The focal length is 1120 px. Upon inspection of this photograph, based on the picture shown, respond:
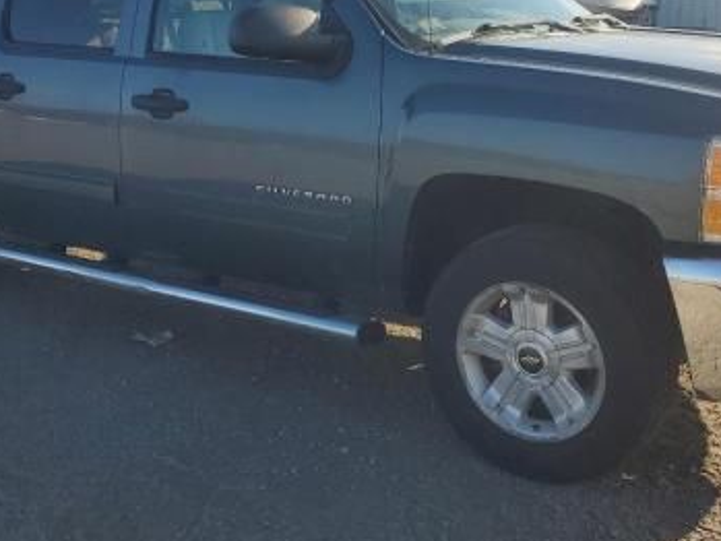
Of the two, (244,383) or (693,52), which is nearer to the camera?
(693,52)

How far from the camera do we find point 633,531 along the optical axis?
3566 mm

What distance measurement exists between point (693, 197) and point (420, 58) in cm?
110

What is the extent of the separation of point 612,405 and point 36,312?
3372 millimetres

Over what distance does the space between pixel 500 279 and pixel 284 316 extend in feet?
2.94

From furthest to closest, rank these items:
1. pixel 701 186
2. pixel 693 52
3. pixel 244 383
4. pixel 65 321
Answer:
pixel 65 321 > pixel 244 383 > pixel 693 52 > pixel 701 186

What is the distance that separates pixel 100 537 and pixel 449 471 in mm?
1212

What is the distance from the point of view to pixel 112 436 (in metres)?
4.35

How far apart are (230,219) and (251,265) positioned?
0.21 m

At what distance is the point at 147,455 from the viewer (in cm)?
418

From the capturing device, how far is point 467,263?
12.6 ft

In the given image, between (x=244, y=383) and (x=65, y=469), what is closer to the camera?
(x=65, y=469)

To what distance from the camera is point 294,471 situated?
4.03 m

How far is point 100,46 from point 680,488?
302 cm

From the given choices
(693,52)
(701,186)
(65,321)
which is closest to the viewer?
(701,186)

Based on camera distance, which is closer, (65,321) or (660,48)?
(660,48)

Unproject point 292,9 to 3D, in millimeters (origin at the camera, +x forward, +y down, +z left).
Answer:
(3965, -942, 246)

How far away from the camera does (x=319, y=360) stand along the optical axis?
512 centimetres

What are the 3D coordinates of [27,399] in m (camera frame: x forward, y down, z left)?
(4.74, 0.54, 1.40)

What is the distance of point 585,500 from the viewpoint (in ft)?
12.3

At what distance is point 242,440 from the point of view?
169 inches

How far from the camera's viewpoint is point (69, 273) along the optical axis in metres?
5.08

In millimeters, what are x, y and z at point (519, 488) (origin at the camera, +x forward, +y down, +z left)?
(3853, 737, -539)
